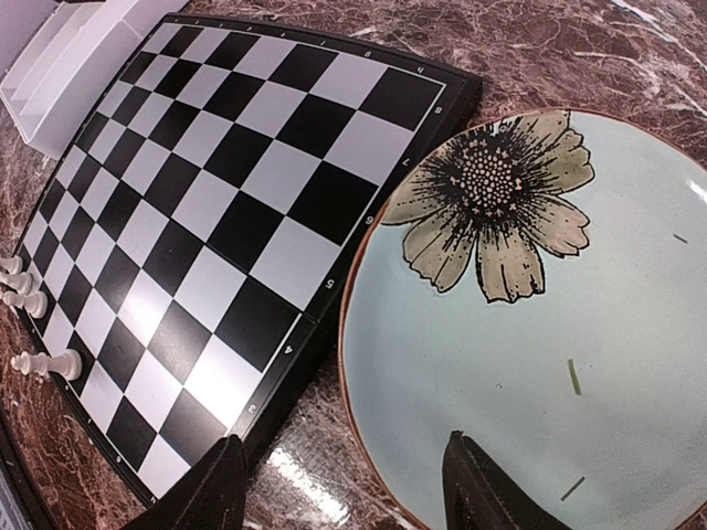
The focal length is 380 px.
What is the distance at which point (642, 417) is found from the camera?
0.377 ft

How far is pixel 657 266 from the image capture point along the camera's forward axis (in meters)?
0.127

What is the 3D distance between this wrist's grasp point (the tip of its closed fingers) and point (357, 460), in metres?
0.069

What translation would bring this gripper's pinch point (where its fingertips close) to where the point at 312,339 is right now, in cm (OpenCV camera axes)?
(-1.4, -2.1, 6.3)

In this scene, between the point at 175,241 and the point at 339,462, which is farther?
the point at 175,241

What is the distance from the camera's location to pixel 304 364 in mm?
157

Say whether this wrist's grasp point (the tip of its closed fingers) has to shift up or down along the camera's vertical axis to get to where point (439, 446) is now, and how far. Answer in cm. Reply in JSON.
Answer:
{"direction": "down", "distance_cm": 1.9}

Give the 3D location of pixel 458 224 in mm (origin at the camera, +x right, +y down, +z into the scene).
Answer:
(48, -17, 154)

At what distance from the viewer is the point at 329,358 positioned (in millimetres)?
166

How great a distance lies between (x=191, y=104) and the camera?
0.211m

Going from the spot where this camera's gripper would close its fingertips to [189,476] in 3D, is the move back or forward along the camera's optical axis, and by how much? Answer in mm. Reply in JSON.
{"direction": "back", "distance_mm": 22}

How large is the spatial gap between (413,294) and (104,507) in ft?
0.790

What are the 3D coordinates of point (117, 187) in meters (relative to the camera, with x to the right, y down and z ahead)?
(-0.147, -0.051, 0.213)

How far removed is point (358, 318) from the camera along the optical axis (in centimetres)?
14.7

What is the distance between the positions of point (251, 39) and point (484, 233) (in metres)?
0.190

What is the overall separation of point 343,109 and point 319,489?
7.20 inches

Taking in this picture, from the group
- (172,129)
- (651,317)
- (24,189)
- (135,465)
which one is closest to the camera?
(651,317)

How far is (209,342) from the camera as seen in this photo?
0.167 m

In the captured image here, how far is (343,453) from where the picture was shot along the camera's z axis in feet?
0.509

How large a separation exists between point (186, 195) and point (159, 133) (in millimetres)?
61

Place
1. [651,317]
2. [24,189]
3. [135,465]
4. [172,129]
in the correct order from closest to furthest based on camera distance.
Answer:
[651,317] < [135,465] < [172,129] < [24,189]

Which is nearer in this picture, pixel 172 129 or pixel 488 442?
pixel 488 442

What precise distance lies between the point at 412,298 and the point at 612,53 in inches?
7.59

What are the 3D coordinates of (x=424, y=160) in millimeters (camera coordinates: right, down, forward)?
(34, -44, 151)

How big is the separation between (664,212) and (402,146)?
12.8cm

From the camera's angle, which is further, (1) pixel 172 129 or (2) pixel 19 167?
(2) pixel 19 167

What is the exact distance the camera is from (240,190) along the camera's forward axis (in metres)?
0.183
